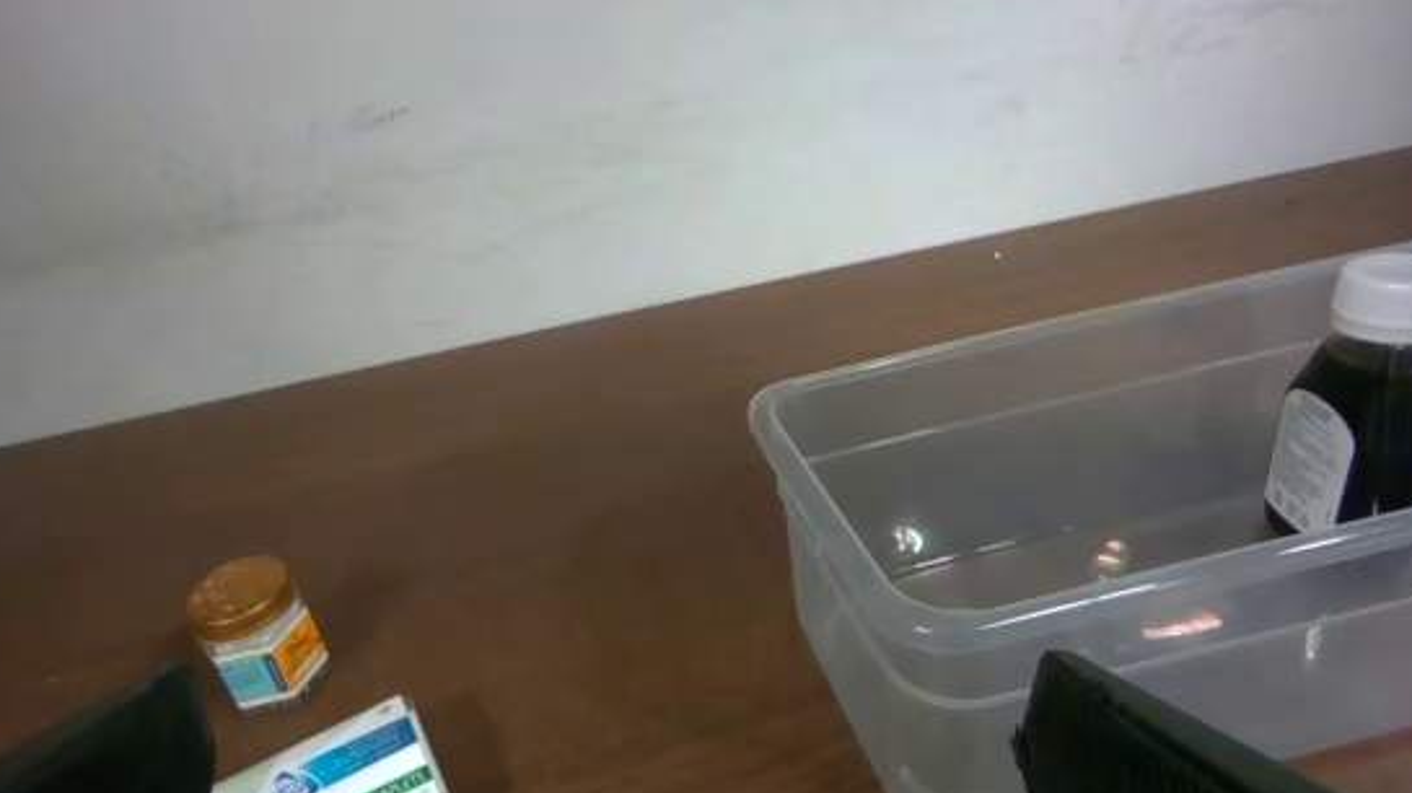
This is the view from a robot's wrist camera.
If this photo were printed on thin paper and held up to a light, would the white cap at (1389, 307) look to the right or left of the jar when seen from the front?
right
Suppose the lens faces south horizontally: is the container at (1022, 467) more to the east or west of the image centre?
west
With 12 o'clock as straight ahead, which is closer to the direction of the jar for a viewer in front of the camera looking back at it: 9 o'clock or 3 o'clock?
3 o'clock
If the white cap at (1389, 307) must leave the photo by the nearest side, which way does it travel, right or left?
right
